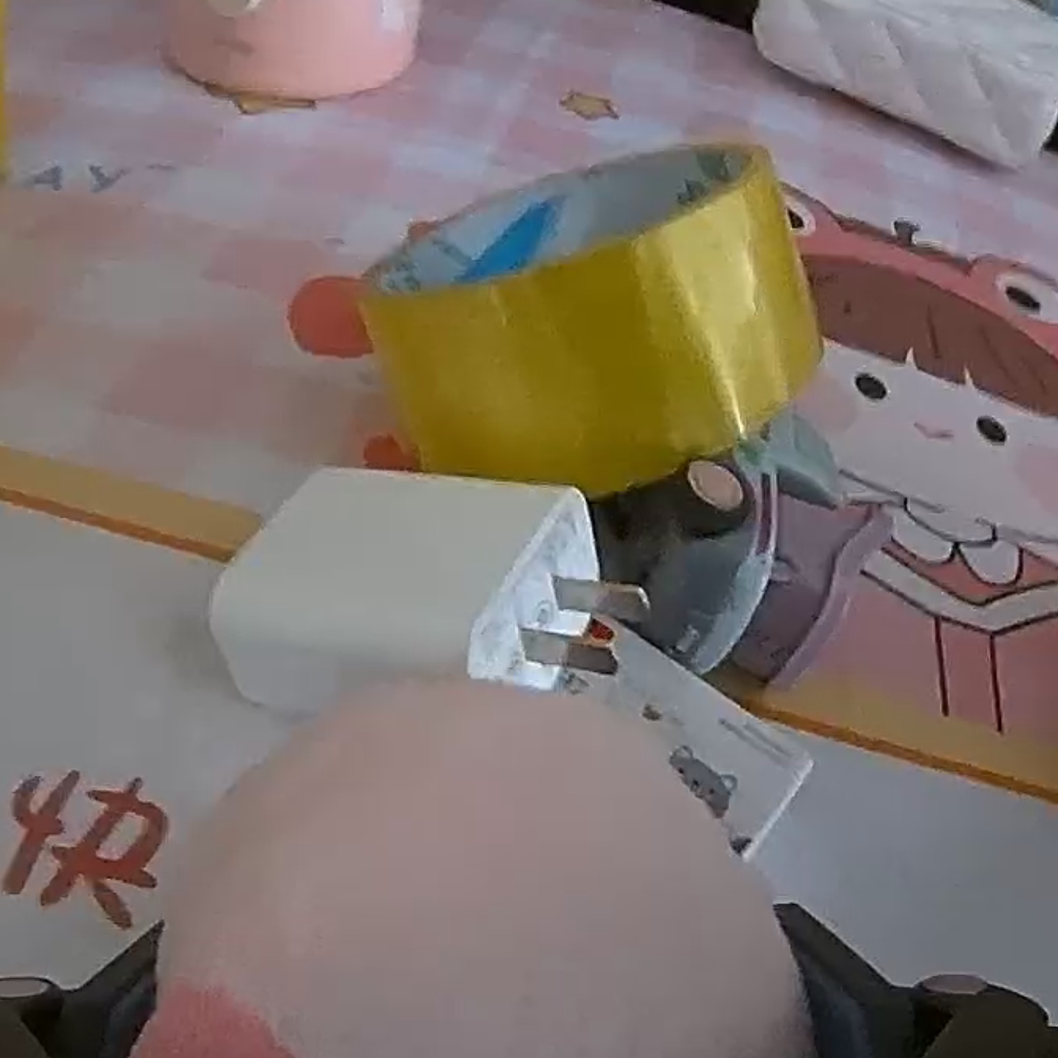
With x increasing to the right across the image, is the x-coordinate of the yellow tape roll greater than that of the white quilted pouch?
No.
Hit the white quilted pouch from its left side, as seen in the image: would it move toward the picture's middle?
No.
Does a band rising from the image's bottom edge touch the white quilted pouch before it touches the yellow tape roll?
No.
